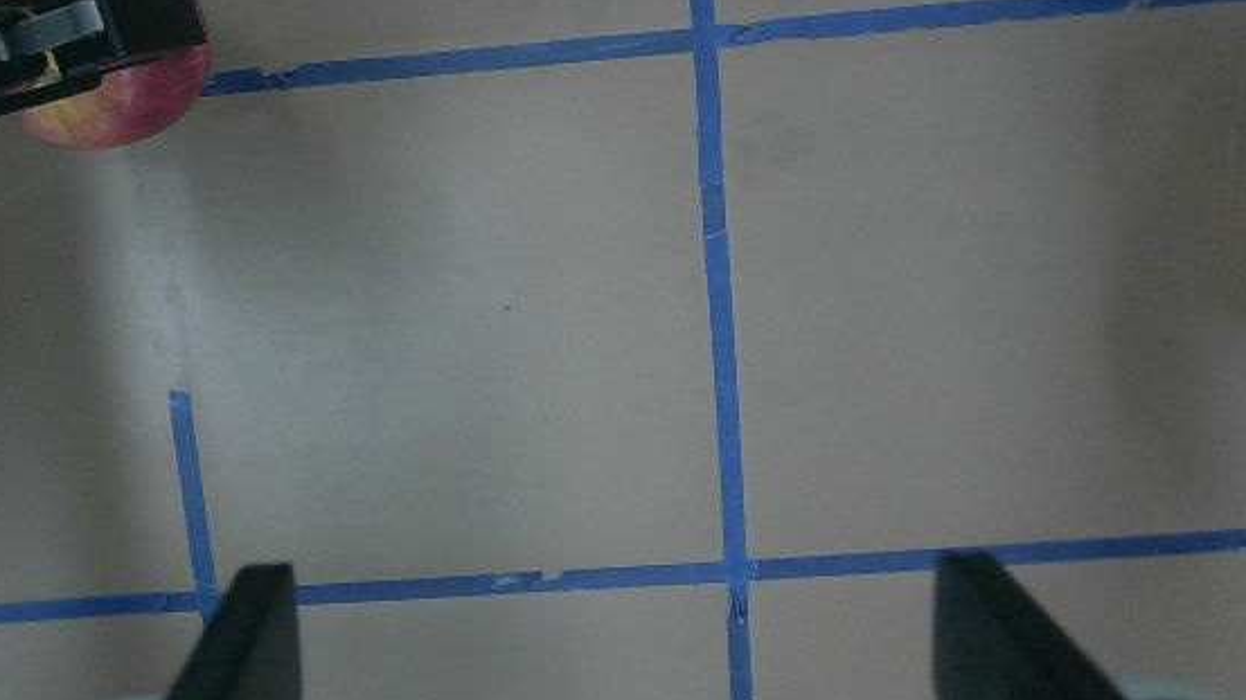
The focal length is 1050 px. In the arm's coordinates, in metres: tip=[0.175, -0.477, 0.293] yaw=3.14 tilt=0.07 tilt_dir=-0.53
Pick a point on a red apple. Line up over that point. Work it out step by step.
Red apple: at (138, 102)
Spot straight below the gripper: (602, 282)
Offset right in the picture ≈ -0.171 m
Offset up in the picture ≈ 0.082 m
Picture right, in the arm's axes = (cos(yaw), sin(yaw)) = (cos(3.14), sin(3.14)) = (-1.000, 0.002)
Picture up, in the arm's axes = (-sin(yaw), cos(yaw)) = (-0.002, -1.000)
Move = offset right * picture right + offset up * picture up = -0.171 * (-1.000, 0.002) + 0.082 * (-0.002, -1.000) = (0.171, -0.082) m
Target = tip + move = (0.175, -0.477) + (0.171, -0.082) = (0.346, -0.559) m
Distance to move = sqrt(0.171^2 + (-0.082)^2) = 0.190 m
Lined up before the move (within 0.02 m)? 0.190 >= 0.02, so no
